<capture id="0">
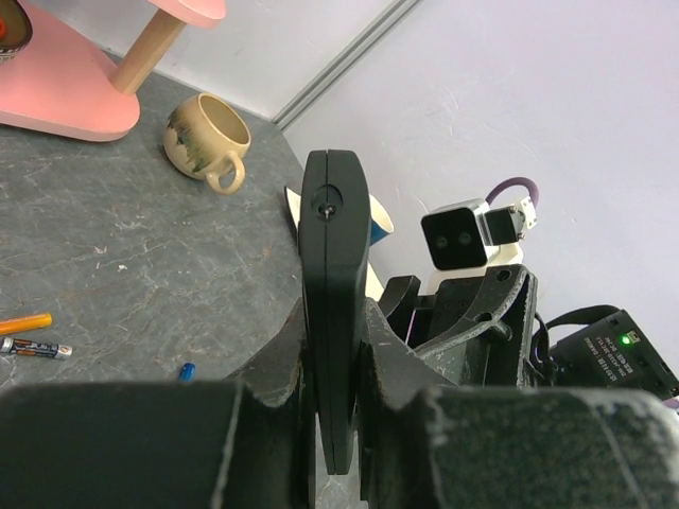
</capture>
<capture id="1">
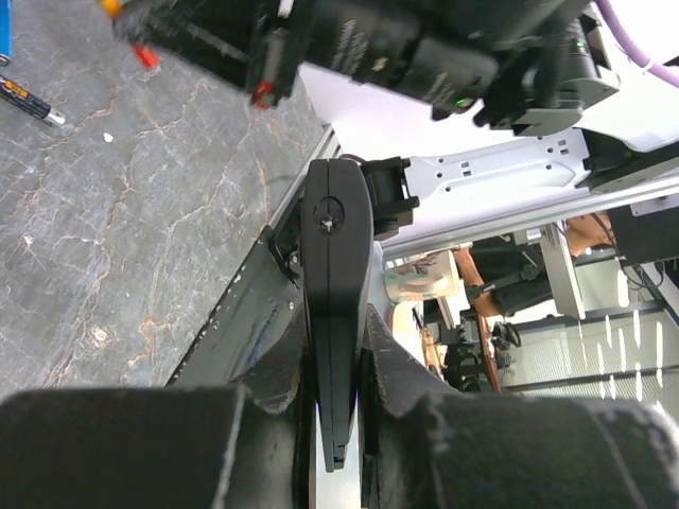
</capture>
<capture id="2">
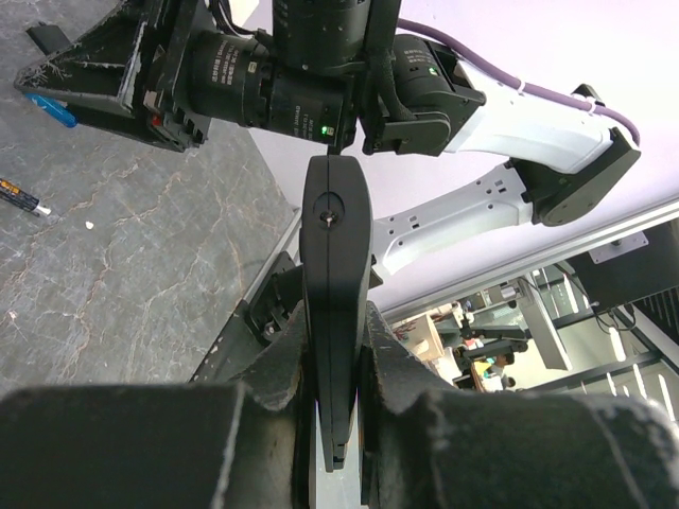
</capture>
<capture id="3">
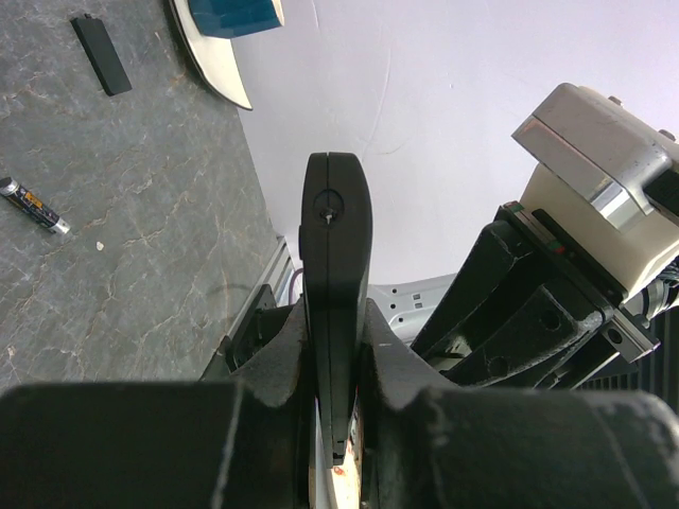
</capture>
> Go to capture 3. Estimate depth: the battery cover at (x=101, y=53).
About 33.3 cm.
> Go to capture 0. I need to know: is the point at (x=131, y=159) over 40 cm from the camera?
yes
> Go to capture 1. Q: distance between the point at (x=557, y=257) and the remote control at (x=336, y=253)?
My estimate is 108.8 cm.
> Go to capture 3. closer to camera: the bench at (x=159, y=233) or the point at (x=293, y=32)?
The nearer one is the bench at (x=159, y=233).
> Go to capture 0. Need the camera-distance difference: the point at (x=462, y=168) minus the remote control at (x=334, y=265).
The point at (x=462, y=168) is 70.7 cm farther back.
